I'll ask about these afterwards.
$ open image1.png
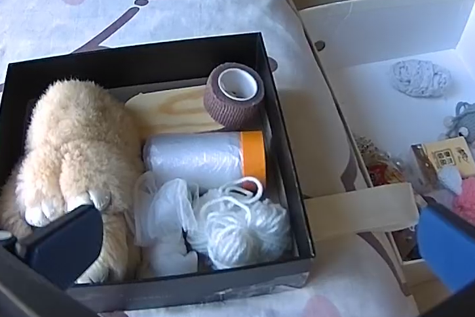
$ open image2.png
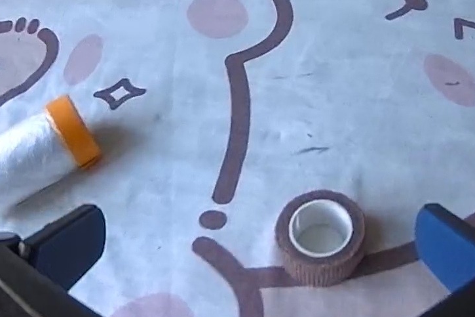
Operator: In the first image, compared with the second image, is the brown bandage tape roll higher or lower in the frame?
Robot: Higher.
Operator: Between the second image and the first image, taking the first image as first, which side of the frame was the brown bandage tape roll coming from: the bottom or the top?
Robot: The top.
